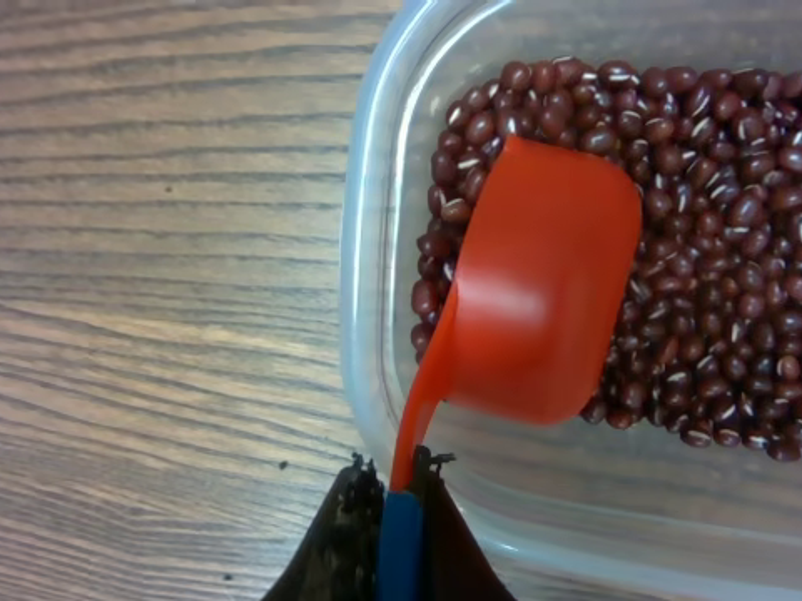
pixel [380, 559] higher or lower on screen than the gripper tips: lower
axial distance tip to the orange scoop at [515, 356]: 0.03 m
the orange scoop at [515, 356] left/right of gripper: right
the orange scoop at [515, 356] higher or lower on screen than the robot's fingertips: higher
